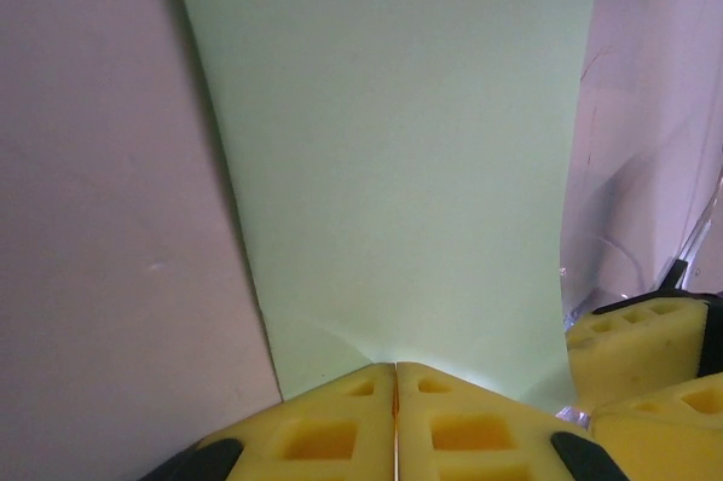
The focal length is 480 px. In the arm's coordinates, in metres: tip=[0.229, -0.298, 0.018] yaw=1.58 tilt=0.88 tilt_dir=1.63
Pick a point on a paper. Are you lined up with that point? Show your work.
Paper: pixel (399, 138)
Spot straight below the gripper: (386, 381)
Offset right in the picture: about 0.002 m
Offset up in the picture: about 0.050 m
Picture right, in the arm's axes = (cos(yaw), sin(yaw)) = (cos(1.58), sin(1.58)) = (-0.009, 1.000)
Picture up, in the arm's axes = (-sin(yaw), cos(yaw)) = (-1.000, -0.009)
Move = offset right * picture right + offset up * picture up = 0.002 * (-0.009, 1.000) + 0.050 * (-1.000, -0.009) = (-0.050, 0.002) m
Target = tip + move = (0.229, -0.298) + (-0.050, 0.002) = (0.179, -0.296) m
Length of the move = sqrt((-0.050)^2 + 0.002^2) = 0.050 m
Lined up (within 0.02 m)? 0.050 >= 0.02, so no
